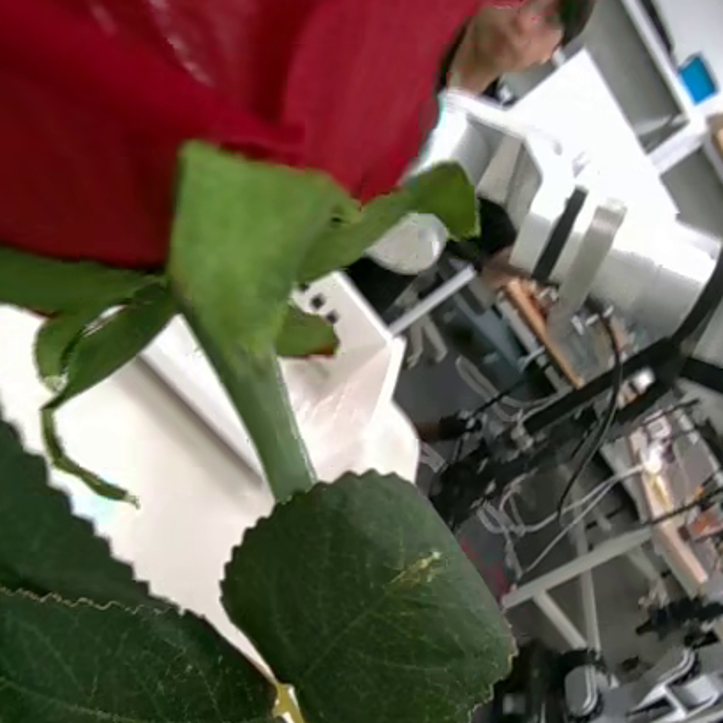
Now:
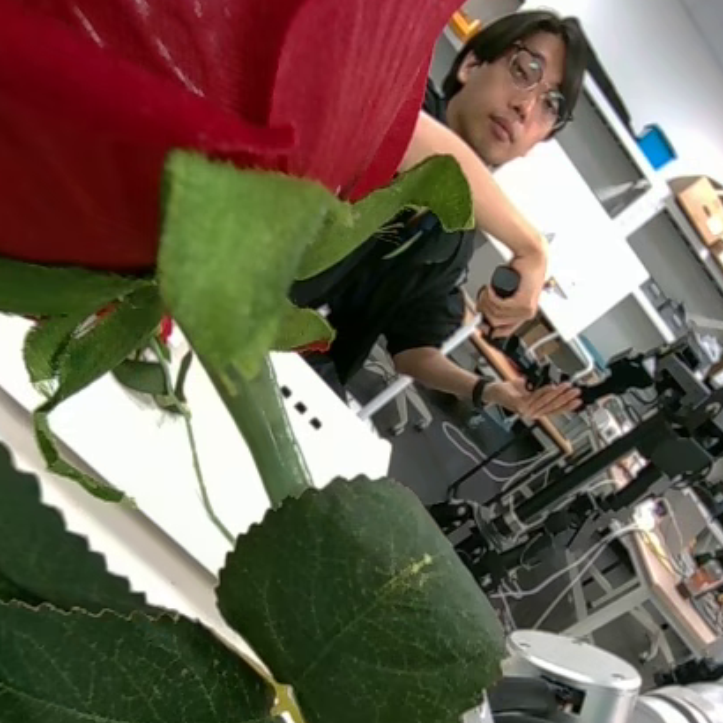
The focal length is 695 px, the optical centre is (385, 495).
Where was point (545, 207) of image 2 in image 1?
[576, 134]
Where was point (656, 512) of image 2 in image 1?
[664, 456]
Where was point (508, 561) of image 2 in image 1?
[513, 470]
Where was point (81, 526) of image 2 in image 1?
[108, 385]
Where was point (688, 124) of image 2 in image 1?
out of view
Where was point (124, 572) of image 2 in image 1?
[147, 431]
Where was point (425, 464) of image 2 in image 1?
[437, 397]
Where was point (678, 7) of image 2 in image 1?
out of view
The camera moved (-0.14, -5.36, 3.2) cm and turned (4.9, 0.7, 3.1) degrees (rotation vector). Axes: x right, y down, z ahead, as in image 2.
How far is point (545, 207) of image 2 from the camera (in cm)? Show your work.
Match in image 1: (576, 134)
Lens distortion: small
Without the rotation = (576, 134) rotated by (-4.9, -0.7, -3.1) degrees = (542, 198)
Parallax in y = 198 - 207 = -9 px, too small to triangulate
Depth by eye ≈ 267.7 cm
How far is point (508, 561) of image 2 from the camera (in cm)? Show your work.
Match in image 1: (513, 470)
Lens distortion: small
Without the rotation = (513, 470) rotated by (-4.9, -0.7, -3.1) degrees = (504, 523)
Parallax in y = 523 - 561 = -38 px
Pixels from centre = 523 - 495 = 28 px
Depth = (focal length · move down - pixels from centre · move ahead) / parallax = (695 · (-5.36) - 28 · 3.2) / (-38) = (-3725.2 - 89.6) / (-38) = -3814.8 / (-38) = 100.4 cm
